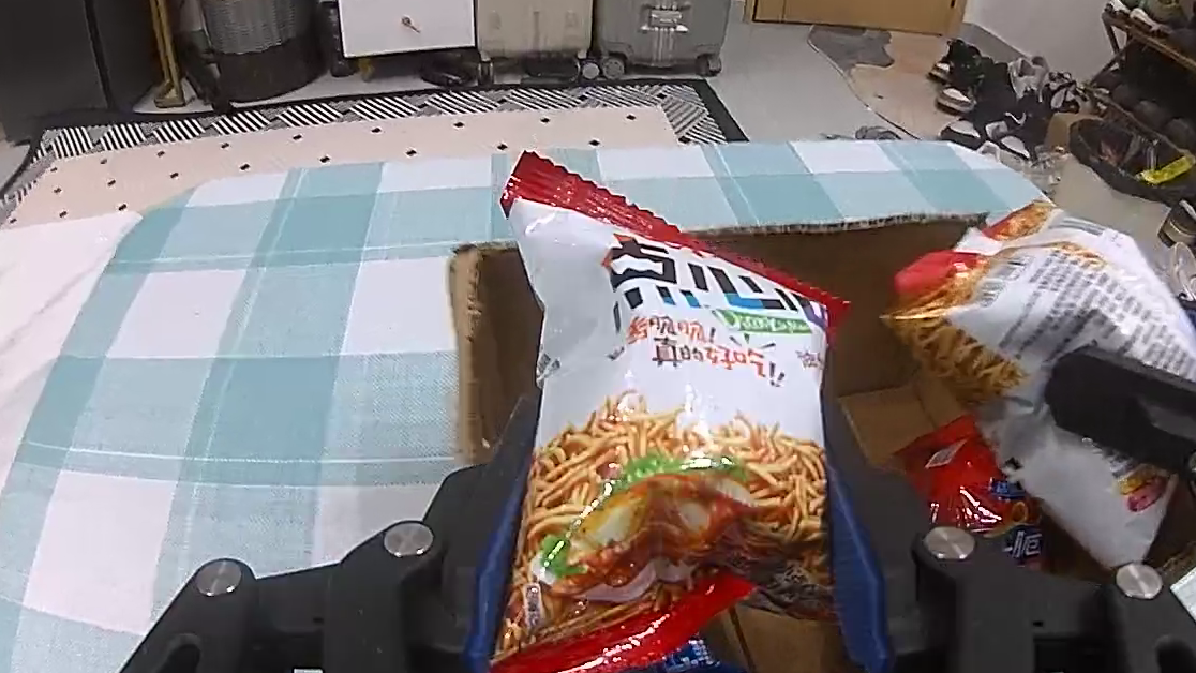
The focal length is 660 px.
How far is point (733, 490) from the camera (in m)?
0.09
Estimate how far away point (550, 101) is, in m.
1.71
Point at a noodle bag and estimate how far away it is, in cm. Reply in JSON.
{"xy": [677, 454], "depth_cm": 9.1}
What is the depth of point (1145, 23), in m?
1.68
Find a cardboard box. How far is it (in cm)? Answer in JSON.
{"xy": [493, 310], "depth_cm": 22.7}
